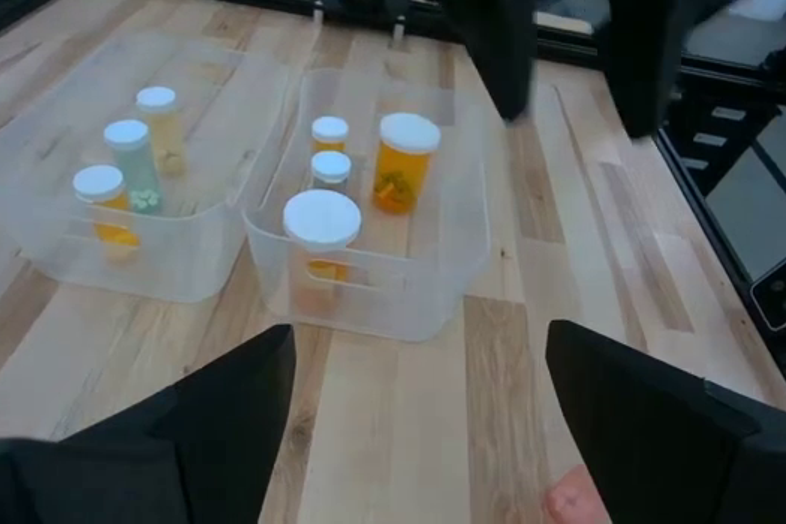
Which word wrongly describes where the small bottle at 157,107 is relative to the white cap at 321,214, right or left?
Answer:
right
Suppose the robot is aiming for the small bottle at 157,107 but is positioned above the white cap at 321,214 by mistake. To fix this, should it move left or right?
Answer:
left
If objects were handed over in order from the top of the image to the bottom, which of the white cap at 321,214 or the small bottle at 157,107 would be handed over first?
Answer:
the small bottle
